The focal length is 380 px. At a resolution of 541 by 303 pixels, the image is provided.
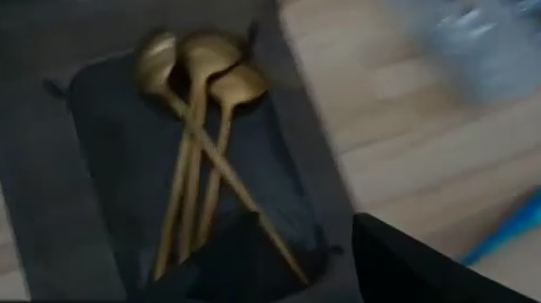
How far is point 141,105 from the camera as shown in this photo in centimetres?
22.7

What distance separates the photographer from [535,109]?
0.260 metres

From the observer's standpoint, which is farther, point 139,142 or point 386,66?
point 386,66

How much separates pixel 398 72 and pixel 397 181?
7.5cm

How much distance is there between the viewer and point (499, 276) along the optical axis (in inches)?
9.16

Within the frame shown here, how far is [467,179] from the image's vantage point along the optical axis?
9.60 inches

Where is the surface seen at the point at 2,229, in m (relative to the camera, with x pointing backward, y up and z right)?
(-0.207, -0.043, -0.148)

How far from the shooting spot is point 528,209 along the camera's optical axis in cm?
24.1

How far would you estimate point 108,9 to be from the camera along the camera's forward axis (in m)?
0.237

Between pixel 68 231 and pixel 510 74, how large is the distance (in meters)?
0.304

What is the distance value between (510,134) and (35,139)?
11.89 inches

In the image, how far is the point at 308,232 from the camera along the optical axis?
0.225 meters

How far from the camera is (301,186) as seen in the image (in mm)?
230

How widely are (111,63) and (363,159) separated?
0.166 meters

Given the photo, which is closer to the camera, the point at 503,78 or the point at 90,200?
the point at 90,200

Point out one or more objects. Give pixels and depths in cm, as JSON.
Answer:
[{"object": "dark tray", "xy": [20, 152], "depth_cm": 21.6}]

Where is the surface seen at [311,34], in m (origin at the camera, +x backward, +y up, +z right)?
(-0.253, 0.078, 0.027)

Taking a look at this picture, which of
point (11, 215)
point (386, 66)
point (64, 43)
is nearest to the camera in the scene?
point (11, 215)
